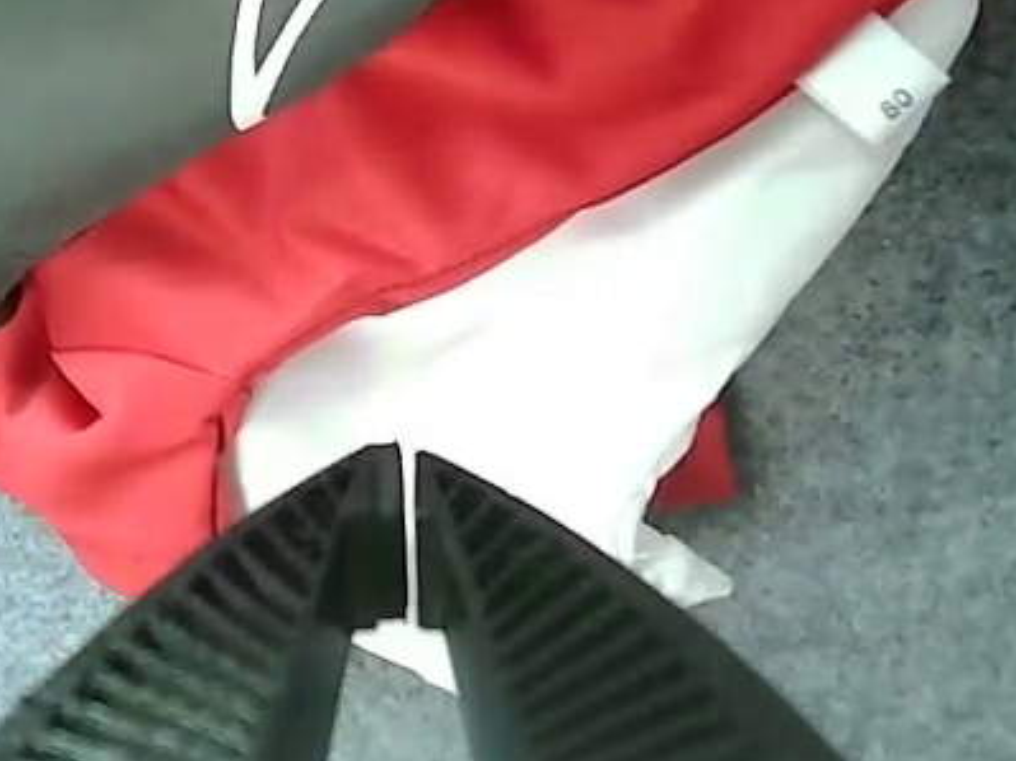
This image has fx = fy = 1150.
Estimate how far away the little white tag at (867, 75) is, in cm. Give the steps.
Physical span ≈ 1.5 cm
Opposite edges: (838, 46), (913, 121)
Span in the image = √((913 - 838)² + (121 - 46)²) = 106 px
Distance from the camera = focal length · physical span / span in the image = 1150 · 1.5 / 106 = 16.3 cm
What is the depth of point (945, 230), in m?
0.218
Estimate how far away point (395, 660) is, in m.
0.242
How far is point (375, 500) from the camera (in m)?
0.123
